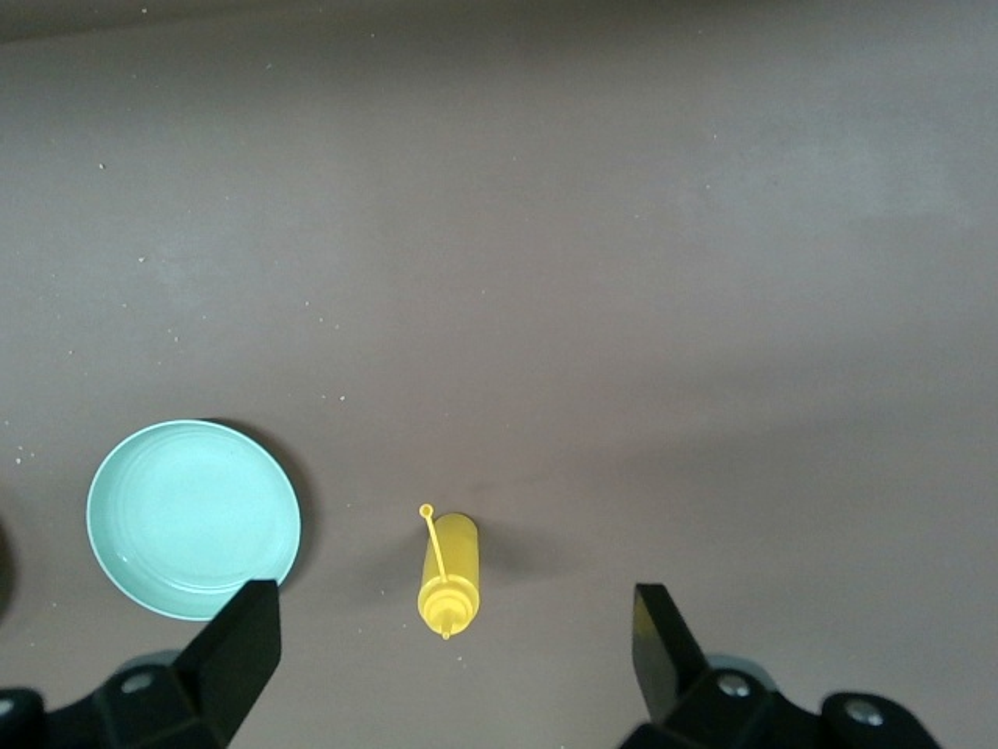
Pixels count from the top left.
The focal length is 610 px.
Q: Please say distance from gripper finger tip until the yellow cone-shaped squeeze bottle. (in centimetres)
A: 31.1
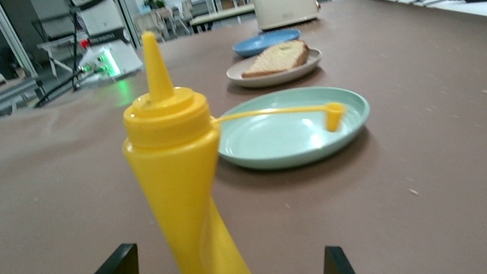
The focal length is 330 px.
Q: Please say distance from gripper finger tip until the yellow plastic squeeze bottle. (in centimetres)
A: 6.7
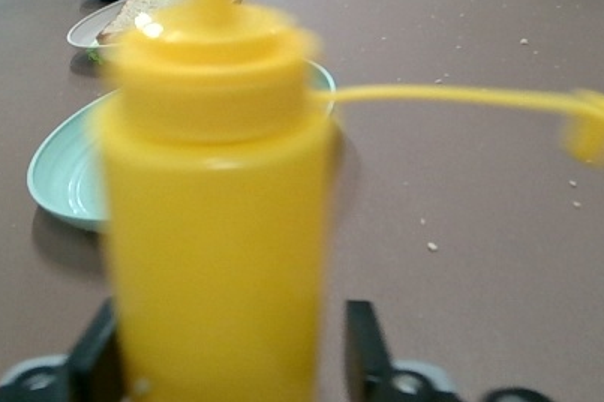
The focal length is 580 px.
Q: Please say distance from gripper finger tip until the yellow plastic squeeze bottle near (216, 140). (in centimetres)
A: 8.3
